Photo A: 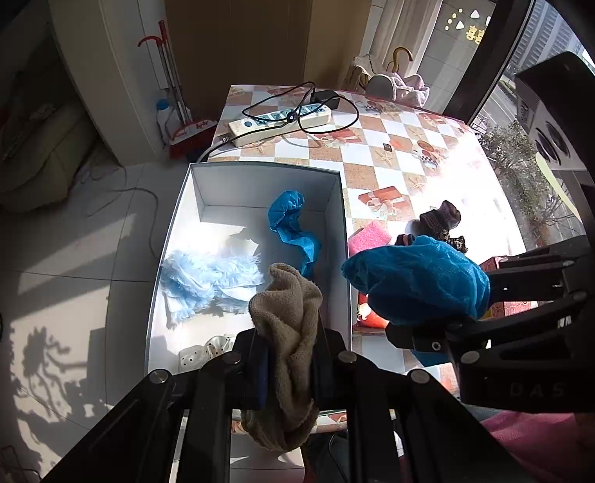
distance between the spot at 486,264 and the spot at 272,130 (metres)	0.44
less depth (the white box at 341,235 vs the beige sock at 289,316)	beige sock
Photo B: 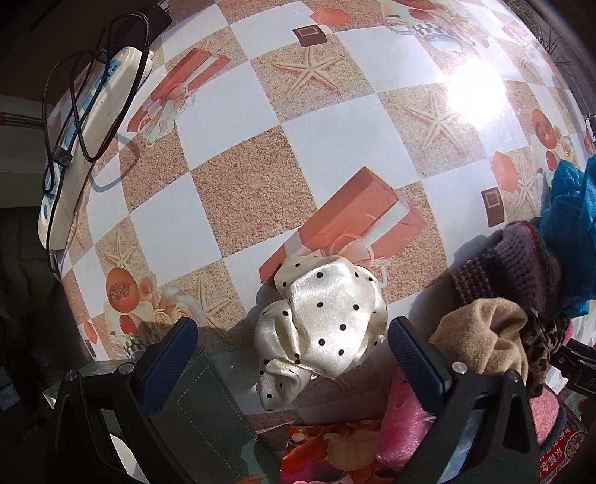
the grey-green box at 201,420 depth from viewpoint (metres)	0.11
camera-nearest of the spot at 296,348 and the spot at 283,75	spot at 296,348
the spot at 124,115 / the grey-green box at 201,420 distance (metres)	0.20
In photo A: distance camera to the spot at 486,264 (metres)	0.24
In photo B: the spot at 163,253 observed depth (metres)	0.15
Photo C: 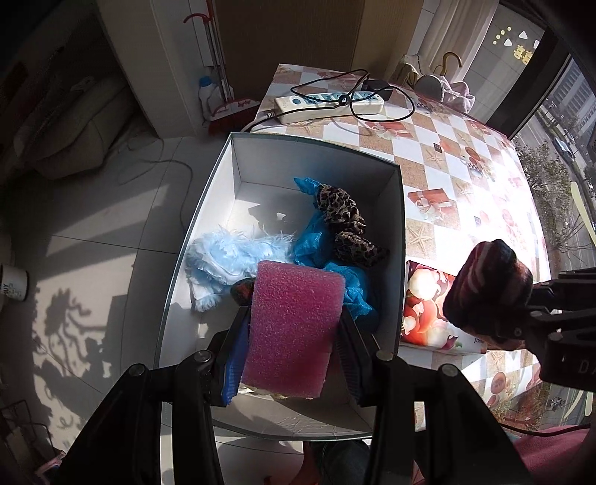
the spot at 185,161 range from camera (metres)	1.01
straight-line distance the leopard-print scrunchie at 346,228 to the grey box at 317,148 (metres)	0.10
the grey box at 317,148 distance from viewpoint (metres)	0.25
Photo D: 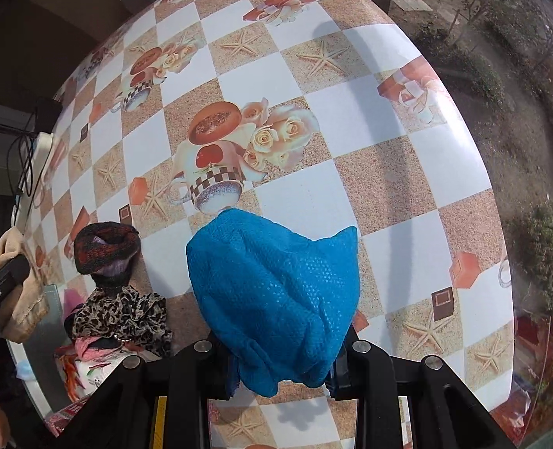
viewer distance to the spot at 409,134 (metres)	0.16
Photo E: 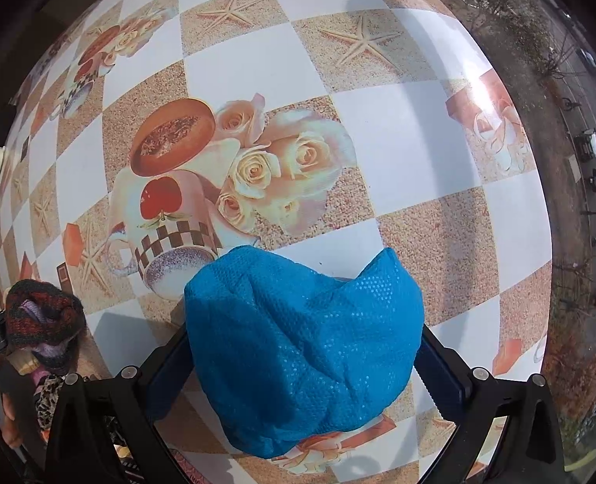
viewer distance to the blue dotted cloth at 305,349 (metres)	0.06
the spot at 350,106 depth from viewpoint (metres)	0.10
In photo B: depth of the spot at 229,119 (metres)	0.13
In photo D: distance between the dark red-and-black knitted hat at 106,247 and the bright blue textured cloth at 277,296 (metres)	0.17
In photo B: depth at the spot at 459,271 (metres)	0.11
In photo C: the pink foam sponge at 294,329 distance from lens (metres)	0.10
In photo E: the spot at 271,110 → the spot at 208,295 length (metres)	0.09
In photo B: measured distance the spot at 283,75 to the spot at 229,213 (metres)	0.10
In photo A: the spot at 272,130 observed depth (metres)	0.45
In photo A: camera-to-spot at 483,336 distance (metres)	0.07
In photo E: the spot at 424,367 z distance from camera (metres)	0.08
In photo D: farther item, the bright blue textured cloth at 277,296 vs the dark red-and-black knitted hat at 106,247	dark red-and-black knitted hat
